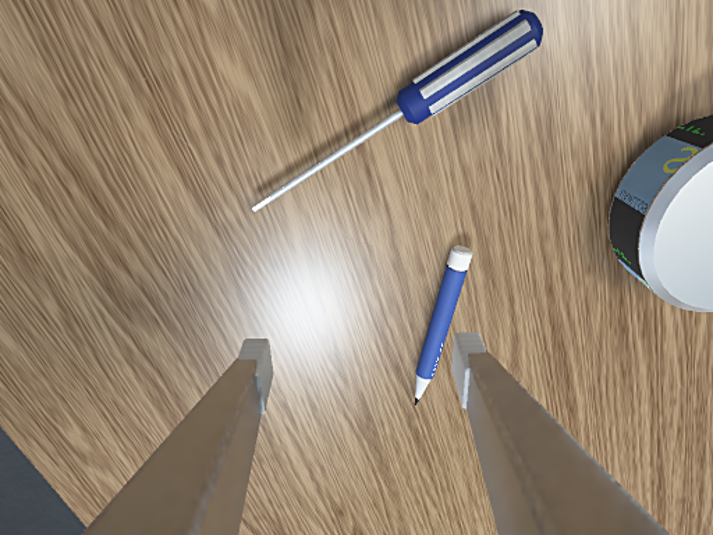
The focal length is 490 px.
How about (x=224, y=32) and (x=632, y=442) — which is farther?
(x=632, y=442)

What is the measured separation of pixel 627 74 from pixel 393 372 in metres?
0.184

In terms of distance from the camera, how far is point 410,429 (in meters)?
0.295

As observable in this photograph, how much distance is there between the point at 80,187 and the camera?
22.2 centimetres

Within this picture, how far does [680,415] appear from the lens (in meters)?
0.296

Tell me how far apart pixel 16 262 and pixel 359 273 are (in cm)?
16.9

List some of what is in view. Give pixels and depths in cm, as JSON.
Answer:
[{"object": "screwdriver", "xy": [446, 82], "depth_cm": 19.0}, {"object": "pen", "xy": [442, 316], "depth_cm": 24.7}]

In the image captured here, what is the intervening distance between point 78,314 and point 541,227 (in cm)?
23.9

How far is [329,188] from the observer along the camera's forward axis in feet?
0.740

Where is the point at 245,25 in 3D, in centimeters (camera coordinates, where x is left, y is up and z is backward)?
(4.4, 9.7, -19.4)

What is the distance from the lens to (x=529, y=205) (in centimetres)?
23.2

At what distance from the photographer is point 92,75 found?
20.1cm

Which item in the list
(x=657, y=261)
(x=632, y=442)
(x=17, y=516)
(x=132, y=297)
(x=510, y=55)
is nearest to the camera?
(x=510, y=55)

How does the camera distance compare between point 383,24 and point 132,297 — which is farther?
point 132,297

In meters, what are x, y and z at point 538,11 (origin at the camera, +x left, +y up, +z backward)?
(-0.073, 0.103, -0.195)

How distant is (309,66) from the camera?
0.202 m

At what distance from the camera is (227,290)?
0.248 metres

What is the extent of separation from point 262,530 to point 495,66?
1.047 ft
